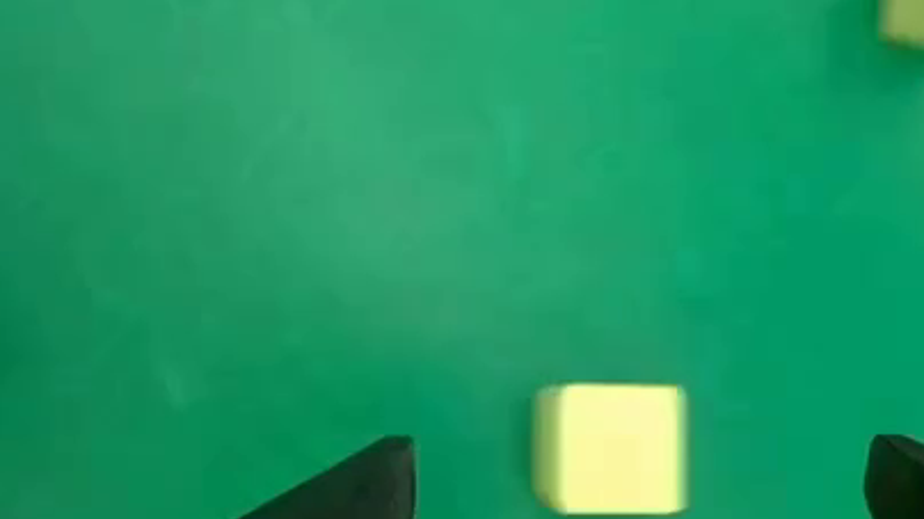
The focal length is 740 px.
(1) What's the approach-axis offset to the yellow cube at [611, 446] from the fingertips? Measure in inches. Answer in a sentence.
Solution: The forward distance from the fingertips along the gripper's pointing direction to the yellow cube at [611, 446] is 2.0 inches.
